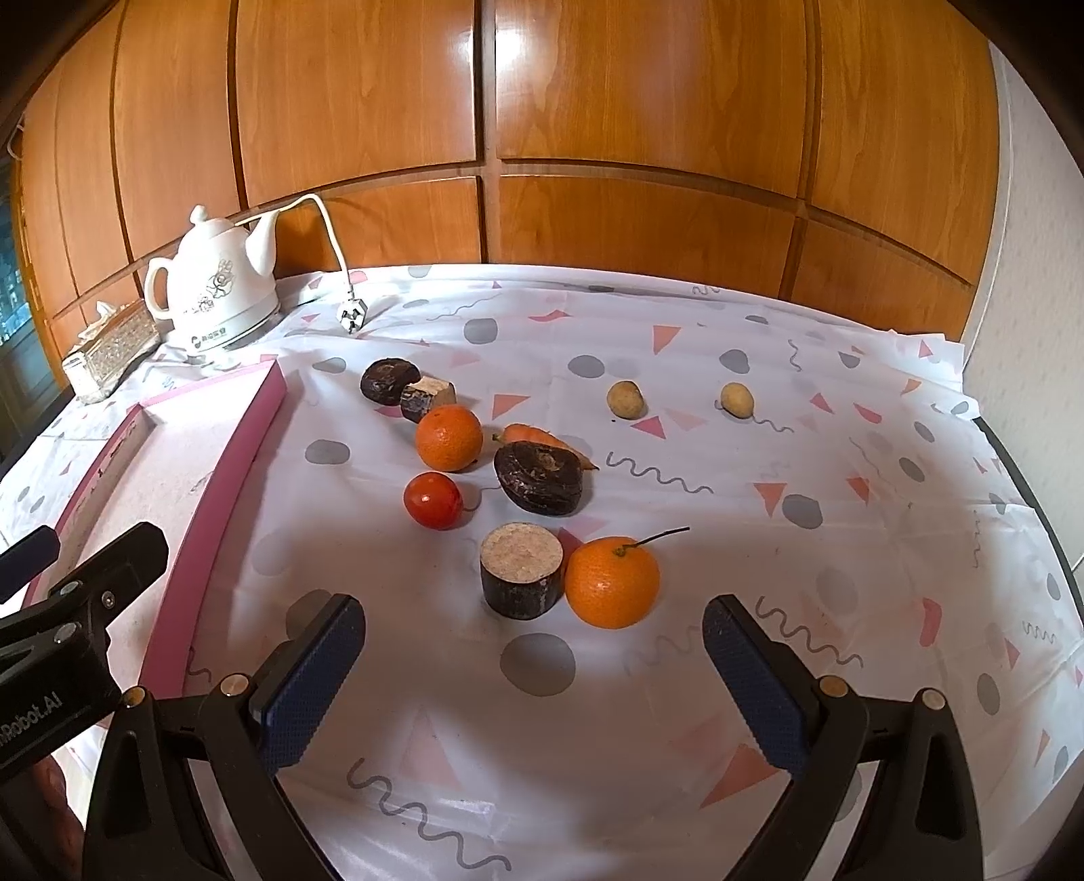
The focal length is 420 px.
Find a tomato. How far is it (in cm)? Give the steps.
Position in the image: (434, 500)
Edges: (425, 472), (442, 530)
Size in pixels = √((442 − 425)² + (530 − 472)²) = 60 px
True size ≈ 3.0 cm
Distance = focal length × true size ÷ size in pixels = 420 × 3.0 ÷ 60 = 21.0 cm
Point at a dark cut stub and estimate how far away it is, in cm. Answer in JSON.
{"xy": [522, 570], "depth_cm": 16.4}
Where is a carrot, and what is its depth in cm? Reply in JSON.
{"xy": [536, 436], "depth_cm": 24.5}
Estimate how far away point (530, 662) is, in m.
0.16
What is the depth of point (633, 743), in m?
0.13
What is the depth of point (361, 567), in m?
0.19
